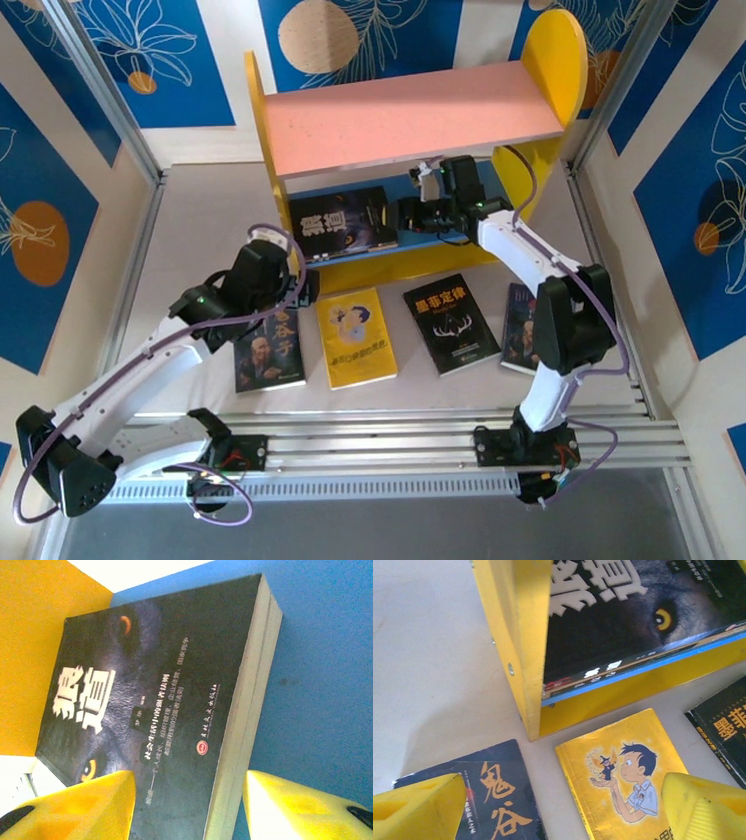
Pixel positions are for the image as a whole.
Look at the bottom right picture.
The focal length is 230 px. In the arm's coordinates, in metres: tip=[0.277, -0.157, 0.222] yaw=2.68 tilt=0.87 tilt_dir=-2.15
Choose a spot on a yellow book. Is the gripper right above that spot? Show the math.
Yellow book: at (624, 781)
Going straight down, the gripper lands at: (542, 794)
Offset right in the picture ≈ 0.100 m
Offset up in the picture ≈ 0.013 m
Picture right, in the arm's axes = (cos(yaw), sin(yaw)) = (cos(2.68), sin(2.68)) = (-0.895, 0.445)
Picture up, in the arm's axes = (-sin(yaw), cos(yaw)) = (-0.445, -0.895)
Move = offset right · picture right + offset up · picture up = 0.100 · (-0.895, 0.445) + 0.013 · (-0.445, -0.895) = (-0.095, 0.033) m
New position = tip + move = (0.277, -0.157) + (-0.095, 0.033) = (0.182, -0.124) m
Distance to move = √((-0.095)² + 0.033²) = 0.101 m
Lined up (within 0.02 m)? 0.101 ≥ 0.02, so no
